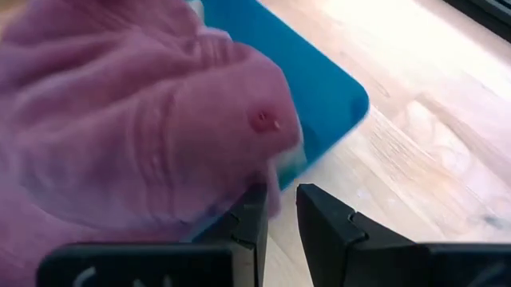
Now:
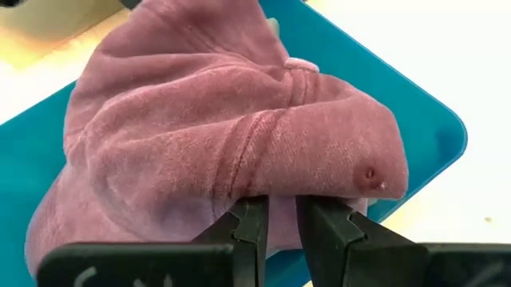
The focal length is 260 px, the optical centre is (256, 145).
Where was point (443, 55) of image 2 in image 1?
[375, 56]
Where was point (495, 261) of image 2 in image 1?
on the gripper
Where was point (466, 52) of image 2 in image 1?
[393, 55]
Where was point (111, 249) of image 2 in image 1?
on the gripper
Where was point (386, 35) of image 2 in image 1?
[330, 34]
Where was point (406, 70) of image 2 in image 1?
[345, 67]
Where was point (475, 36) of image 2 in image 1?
[400, 42]
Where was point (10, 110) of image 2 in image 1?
out of view
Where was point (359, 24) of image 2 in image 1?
[307, 22]
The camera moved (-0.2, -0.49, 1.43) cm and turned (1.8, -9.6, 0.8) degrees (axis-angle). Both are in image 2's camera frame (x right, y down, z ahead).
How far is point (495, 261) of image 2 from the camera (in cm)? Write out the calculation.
Same point in image 1: it moves with the camera, so can't triangulate
Estimated depth ~ 3.6 cm
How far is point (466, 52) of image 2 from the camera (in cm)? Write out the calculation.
Same point in image 1: (393, 55)
Lens distortion: small
Without the rotation = (393, 55) rotated by (-1.8, 9.6, -0.8) degrees = (451, 52)
Parallax in x = 451 - 466 = -15 px
Pixels from centre = 451 - 256 = 195 px
Depth = (focal length * move right - pixels from centre * move ahead) / parallax = (260 * (-0.2) - 195 * 1.43) / (-15) = (-52 - 278.85) / (-15) = -330.85 / (-15) = 22.1 cm
